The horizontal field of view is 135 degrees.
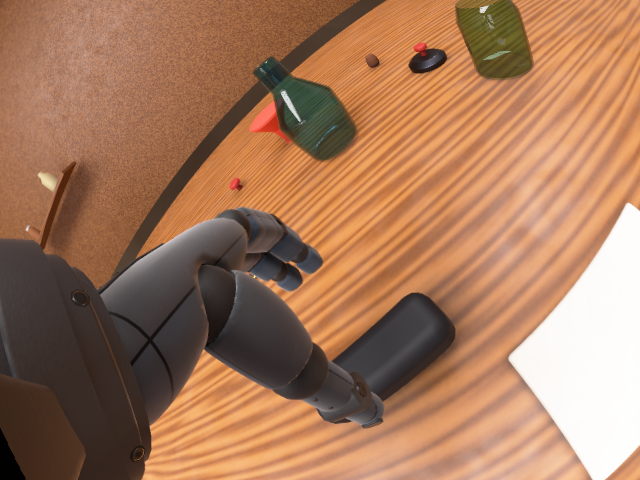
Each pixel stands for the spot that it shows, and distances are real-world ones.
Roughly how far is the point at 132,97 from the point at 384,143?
53.49 inches

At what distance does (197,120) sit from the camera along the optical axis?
1.230 m

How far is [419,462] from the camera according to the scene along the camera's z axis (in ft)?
0.506

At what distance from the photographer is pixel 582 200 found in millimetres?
161

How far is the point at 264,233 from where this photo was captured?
0.418 ft

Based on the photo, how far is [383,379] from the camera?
0.563ft

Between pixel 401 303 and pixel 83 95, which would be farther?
pixel 83 95

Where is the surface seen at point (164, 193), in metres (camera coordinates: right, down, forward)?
(-1.358, -0.406, 2.074)

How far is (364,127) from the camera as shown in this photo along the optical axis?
0.427 m

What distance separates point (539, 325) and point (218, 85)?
4.897 ft

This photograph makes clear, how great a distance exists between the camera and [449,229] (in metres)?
0.246

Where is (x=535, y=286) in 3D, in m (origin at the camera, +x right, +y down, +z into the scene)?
(0.174, 0.038, 0.168)

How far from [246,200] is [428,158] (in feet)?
1.304

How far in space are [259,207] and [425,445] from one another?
1.533ft

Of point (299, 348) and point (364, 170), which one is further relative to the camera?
point (364, 170)

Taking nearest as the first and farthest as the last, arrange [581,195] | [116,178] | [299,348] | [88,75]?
[299,348]
[581,195]
[88,75]
[116,178]

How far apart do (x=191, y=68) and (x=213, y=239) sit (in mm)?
1431

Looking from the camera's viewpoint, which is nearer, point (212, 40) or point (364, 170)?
point (364, 170)

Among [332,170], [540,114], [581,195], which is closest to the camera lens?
[581,195]

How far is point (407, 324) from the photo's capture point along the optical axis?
179 millimetres

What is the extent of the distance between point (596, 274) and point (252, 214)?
24.6cm

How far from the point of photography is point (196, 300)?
0.060 meters

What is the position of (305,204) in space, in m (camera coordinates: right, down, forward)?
(-0.023, -0.056, 0.421)
